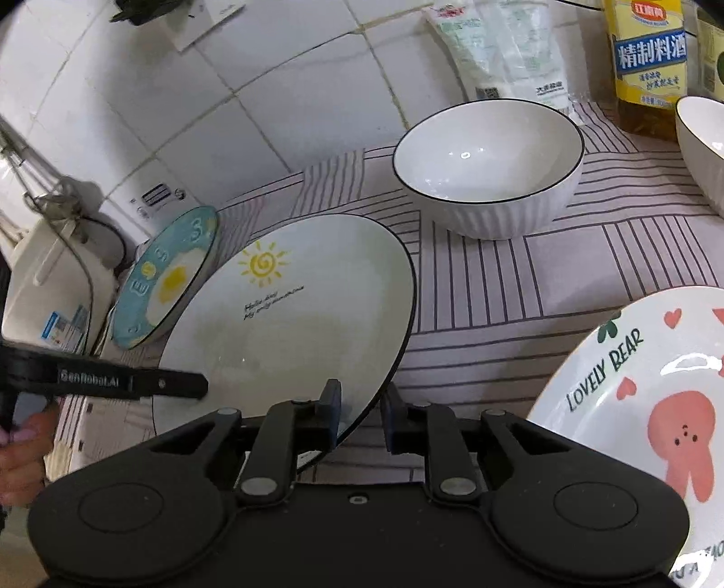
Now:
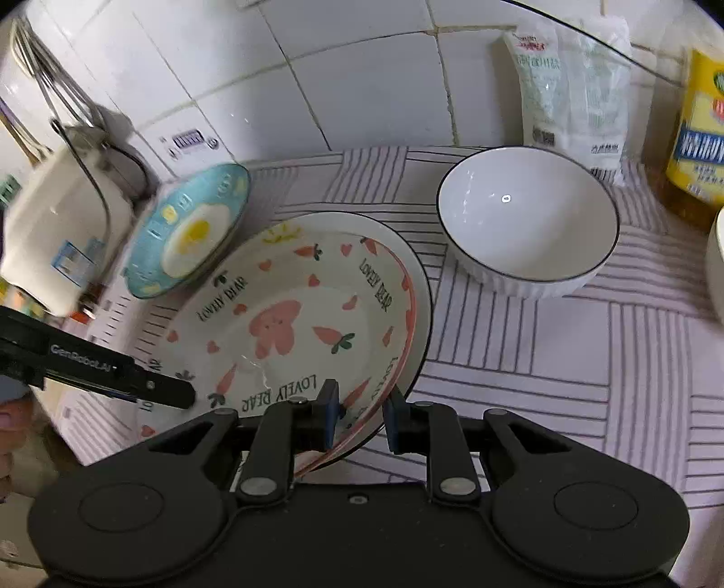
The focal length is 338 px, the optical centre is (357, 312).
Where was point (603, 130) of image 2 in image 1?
[542, 70]
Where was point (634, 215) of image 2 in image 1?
[599, 143]
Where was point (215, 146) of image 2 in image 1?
[182, 196]
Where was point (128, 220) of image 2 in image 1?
[112, 288]
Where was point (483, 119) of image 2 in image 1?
[429, 102]
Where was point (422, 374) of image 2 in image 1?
[423, 348]
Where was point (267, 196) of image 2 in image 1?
[238, 228]
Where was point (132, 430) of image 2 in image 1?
hidden
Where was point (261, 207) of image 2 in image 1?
[233, 240]
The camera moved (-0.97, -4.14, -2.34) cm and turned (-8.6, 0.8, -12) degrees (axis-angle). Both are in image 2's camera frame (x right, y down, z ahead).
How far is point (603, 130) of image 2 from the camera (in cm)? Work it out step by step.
In image 1: (542, 70)
Lens distortion: too large to triangulate
Estimated depth ≈ 18.5 cm
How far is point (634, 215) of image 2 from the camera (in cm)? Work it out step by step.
In image 1: (599, 143)
Lens distortion: too large to triangulate
Estimated depth ≈ 21.0 cm
